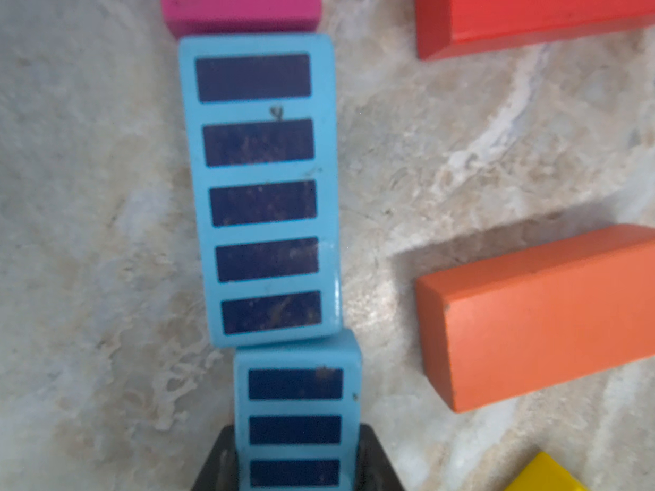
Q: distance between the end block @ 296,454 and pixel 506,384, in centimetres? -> 5.3 centimetres.
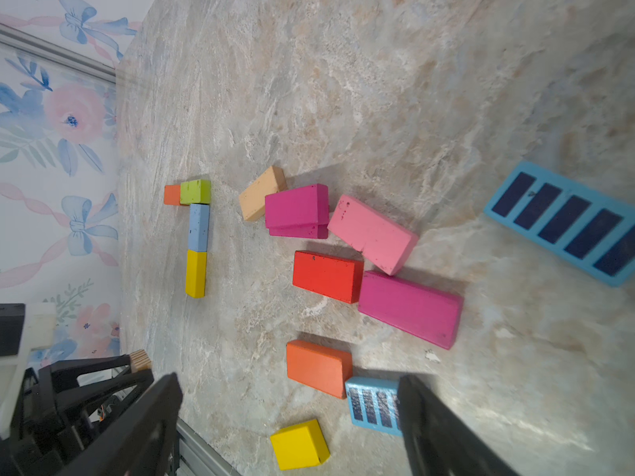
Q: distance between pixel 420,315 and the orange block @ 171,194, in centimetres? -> 38.6 centimetres.
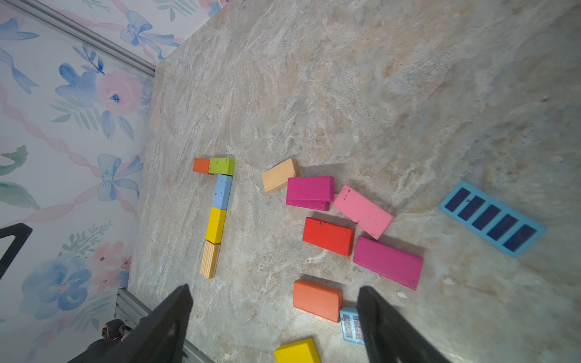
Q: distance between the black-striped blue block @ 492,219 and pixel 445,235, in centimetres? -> 3.7 centimetres.
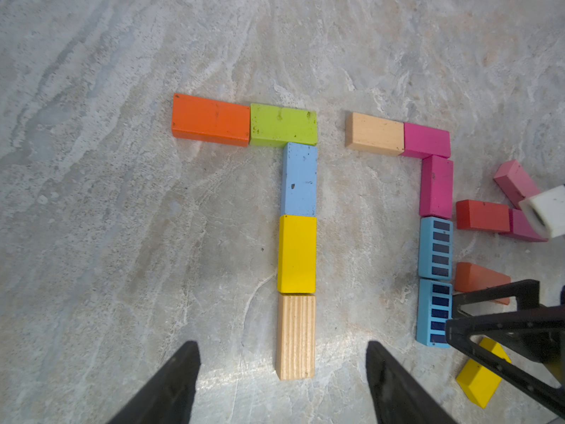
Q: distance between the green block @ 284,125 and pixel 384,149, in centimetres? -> 10.6 centimetres.
